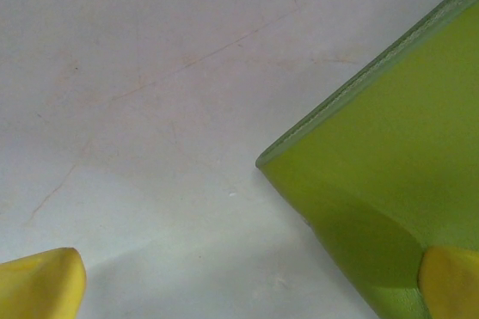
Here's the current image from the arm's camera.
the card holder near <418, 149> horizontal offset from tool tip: 42 millimeters right.
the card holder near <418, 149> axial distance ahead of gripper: 7 millimeters.
